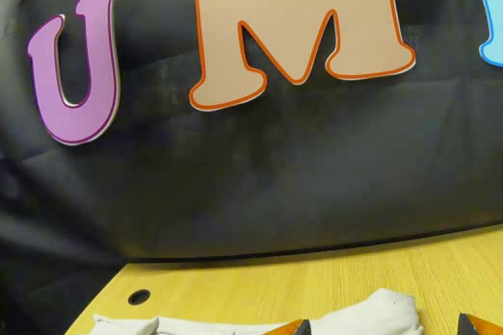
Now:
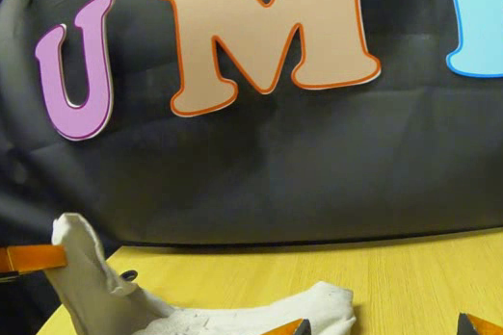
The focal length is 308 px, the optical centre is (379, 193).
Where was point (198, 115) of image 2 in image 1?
[221, 108]
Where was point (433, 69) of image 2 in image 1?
[465, 60]
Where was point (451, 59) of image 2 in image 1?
[484, 49]
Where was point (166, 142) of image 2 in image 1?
[181, 142]
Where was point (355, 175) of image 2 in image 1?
[393, 170]
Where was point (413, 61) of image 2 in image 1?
[446, 51]
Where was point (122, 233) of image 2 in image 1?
[129, 249]
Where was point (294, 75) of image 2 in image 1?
[328, 64]
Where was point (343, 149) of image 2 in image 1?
[381, 143]
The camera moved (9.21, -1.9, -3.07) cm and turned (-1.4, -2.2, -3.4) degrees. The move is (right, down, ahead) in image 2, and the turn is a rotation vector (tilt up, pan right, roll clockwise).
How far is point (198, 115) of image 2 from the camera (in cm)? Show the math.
In image 1: (221, 108)
Lens distortion: too large to triangulate
Depth ≈ 45.7 cm
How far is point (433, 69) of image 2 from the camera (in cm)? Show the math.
In image 1: (465, 60)
Lens distortion: too large to triangulate
Depth ≈ 48.8 cm
